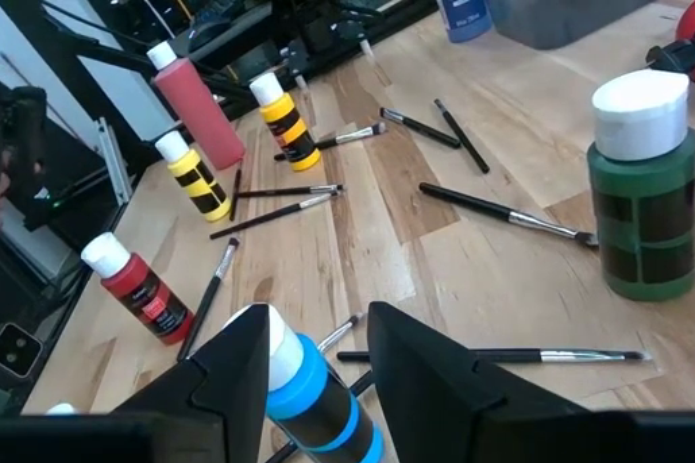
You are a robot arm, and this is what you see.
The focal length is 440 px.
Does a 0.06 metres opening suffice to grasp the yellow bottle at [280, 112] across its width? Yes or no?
Yes.

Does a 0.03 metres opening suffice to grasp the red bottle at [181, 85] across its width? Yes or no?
No.

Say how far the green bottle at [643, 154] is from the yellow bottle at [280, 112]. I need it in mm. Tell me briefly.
The distance from the green bottle at [643, 154] to the yellow bottle at [280, 112] is 318 millimetres.

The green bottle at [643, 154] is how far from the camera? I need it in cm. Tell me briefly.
The camera is separated from the green bottle at [643, 154] by 15.7 centimetres.

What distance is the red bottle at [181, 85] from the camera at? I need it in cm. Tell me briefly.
The camera sees the red bottle at [181, 85] at a depth of 51.4 centimetres.

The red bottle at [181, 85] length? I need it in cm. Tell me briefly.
Tip to tip, the red bottle at [181, 85] measures about 16.5 centimetres.

